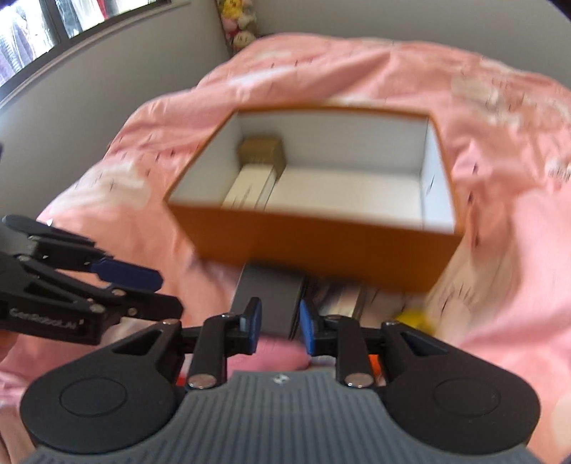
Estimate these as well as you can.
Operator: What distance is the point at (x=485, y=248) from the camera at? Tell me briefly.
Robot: From the lens, the point at (x=485, y=248) is about 0.256 m away.
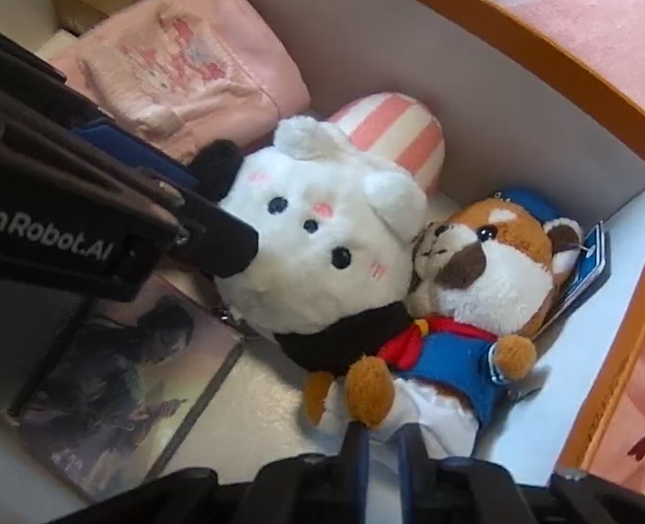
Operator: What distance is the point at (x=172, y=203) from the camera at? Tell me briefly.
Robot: From the lens, the point at (x=172, y=203) is about 0.123 m away.
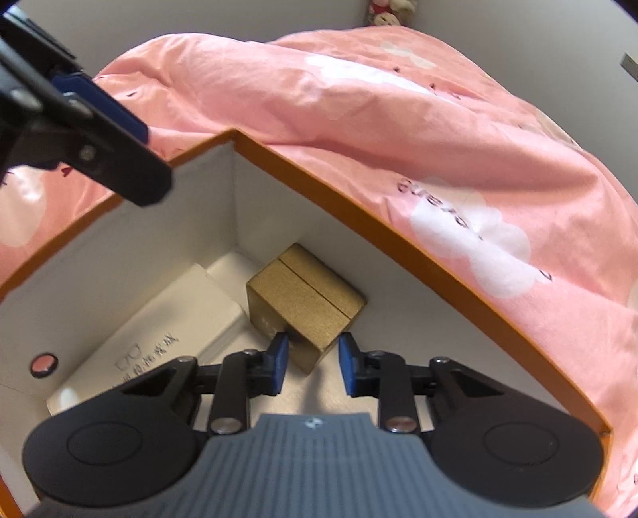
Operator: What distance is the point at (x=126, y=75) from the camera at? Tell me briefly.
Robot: From the lens, the point at (x=126, y=75) is about 0.282 m away.
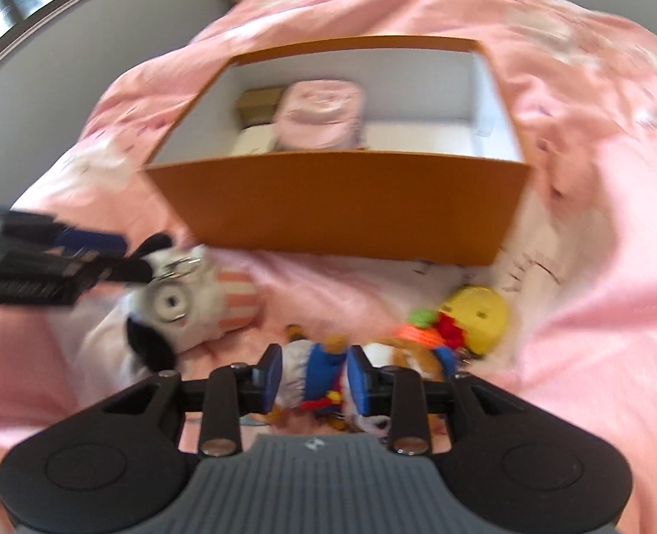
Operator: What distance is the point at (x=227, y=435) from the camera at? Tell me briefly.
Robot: From the lens, the point at (x=227, y=435) is about 0.059 m away.
